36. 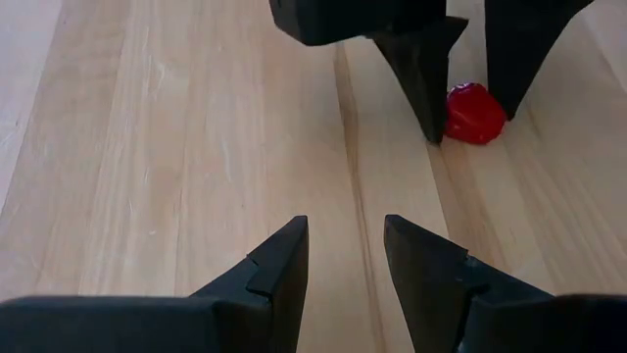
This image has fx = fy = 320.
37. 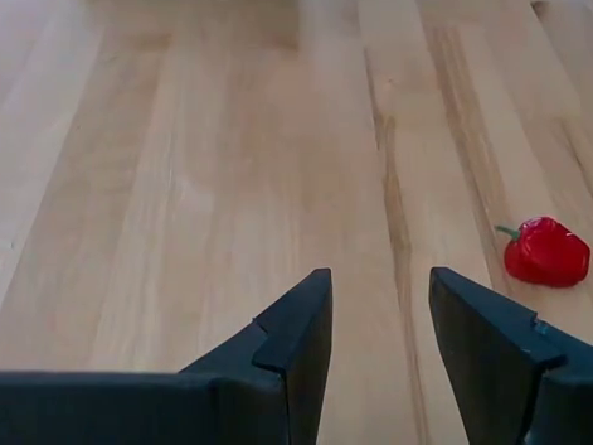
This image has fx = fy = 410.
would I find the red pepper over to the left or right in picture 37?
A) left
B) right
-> B
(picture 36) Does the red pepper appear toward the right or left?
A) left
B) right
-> B
